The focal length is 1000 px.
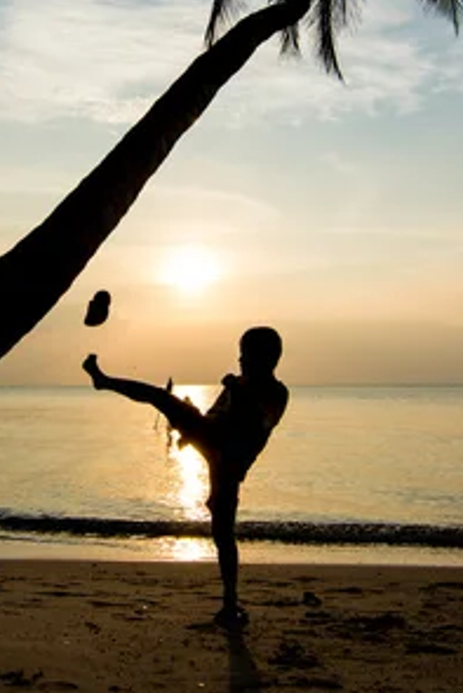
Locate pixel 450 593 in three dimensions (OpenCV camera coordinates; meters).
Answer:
(2.23, 2.49, 10.81)

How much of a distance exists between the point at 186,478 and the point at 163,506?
7052 mm

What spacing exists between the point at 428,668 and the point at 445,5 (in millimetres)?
9540

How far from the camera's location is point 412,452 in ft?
124

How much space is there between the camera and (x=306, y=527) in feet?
61.3

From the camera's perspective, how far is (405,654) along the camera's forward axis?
7.74 m

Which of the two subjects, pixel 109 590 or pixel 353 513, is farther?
pixel 353 513

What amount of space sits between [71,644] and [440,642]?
2.82m

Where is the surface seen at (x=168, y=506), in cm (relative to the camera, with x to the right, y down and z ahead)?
(-139, 340, 2229)

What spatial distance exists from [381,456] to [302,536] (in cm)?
1795

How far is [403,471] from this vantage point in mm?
30481

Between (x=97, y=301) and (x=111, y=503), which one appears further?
(x=111, y=503)

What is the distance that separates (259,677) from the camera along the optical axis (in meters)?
6.84

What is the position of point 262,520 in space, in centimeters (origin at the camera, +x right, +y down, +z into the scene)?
(57, 324, 1970)

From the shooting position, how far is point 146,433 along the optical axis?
51537 millimetres

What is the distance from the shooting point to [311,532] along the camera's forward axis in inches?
721

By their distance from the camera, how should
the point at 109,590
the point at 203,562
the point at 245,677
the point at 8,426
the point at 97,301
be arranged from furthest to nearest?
the point at 8,426, the point at 203,562, the point at 109,590, the point at 245,677, the point at 97,301

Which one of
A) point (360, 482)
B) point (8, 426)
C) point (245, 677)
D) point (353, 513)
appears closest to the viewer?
point (245, 677)

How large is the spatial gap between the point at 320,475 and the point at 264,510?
7.88 meters

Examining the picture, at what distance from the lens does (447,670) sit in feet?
23.8

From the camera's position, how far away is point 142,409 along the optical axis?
79932mm

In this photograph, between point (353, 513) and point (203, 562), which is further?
point (353, 513)

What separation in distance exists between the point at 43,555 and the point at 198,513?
6.19 meters
